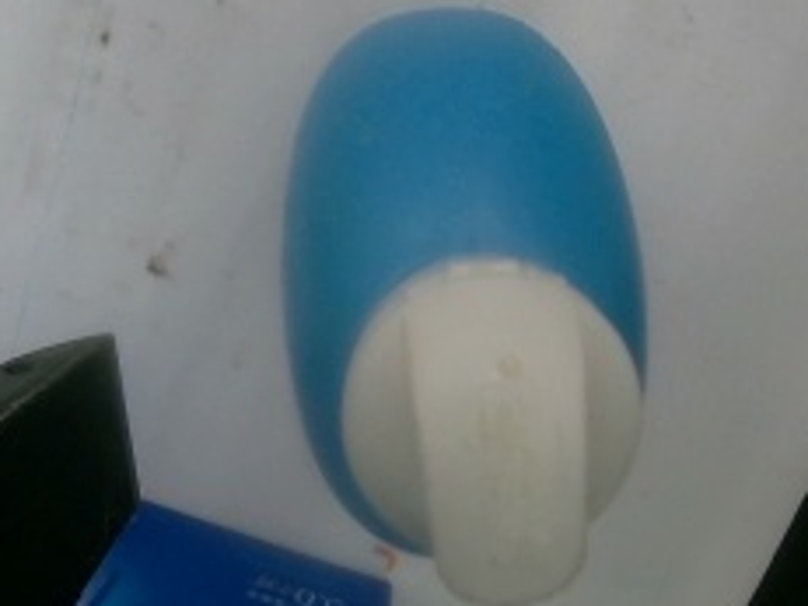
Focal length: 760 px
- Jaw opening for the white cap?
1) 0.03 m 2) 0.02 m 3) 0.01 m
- 1
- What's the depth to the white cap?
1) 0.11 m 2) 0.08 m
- 2
